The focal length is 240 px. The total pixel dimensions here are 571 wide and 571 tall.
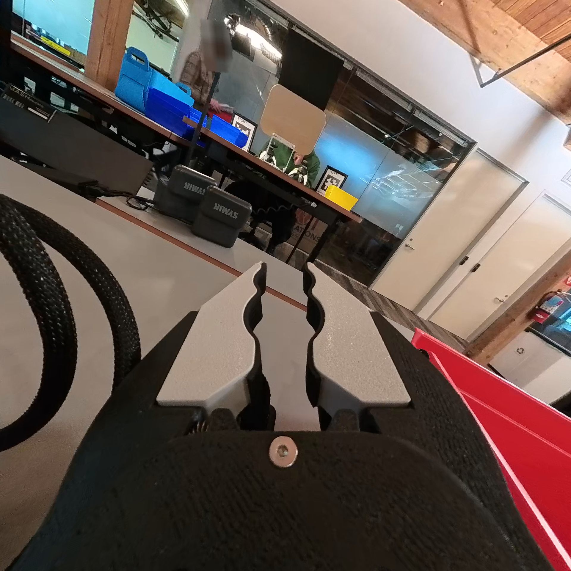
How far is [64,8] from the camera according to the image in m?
3.04

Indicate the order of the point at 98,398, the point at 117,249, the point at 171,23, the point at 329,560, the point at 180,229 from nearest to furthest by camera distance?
the point at 329,560 → the point at 98,398 → the point at 117,249 → the point at 180,229 → the point at 171,23

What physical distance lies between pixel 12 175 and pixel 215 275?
262mm

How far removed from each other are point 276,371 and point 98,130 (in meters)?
2.68

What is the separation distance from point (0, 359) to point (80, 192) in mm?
334

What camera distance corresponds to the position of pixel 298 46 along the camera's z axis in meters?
1.12

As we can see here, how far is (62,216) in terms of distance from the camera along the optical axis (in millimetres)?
264

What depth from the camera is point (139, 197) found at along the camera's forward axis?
39.3 centimetres

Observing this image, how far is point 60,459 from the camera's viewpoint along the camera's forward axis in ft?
0.36

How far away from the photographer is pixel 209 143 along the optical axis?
1.46 m

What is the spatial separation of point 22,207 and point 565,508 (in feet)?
1.26

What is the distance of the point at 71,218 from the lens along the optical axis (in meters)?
0.27

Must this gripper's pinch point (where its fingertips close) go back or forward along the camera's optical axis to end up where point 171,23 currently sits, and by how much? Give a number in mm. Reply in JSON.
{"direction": "forward", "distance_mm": 2908}

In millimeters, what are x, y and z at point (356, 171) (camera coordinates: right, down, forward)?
(1022, -1641, 3438)

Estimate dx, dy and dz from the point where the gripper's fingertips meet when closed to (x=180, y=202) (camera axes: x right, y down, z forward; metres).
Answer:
(-0.178, -0.127, 0.254)

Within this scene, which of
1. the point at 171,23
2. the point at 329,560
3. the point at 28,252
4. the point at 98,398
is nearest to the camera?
the point at 329,560

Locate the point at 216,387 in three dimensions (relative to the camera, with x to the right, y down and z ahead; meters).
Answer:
(-0.019, 0.028, 0.067)

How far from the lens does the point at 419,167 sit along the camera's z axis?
11.095 ft

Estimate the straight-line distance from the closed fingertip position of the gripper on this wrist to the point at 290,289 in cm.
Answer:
26.2

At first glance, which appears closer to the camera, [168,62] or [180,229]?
[180,229]

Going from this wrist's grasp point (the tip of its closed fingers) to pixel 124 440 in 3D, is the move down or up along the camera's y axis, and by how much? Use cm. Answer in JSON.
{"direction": "down", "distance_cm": 4.9}

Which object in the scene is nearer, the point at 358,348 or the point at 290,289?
the point at 358,348

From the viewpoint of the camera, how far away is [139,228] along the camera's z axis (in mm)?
328

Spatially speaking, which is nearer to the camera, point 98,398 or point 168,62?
point 98,398

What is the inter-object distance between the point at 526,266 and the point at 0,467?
17.659 ft

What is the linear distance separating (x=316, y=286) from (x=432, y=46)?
4.29 metres

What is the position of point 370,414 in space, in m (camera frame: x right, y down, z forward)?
(0.022, 0.033, 0.062)
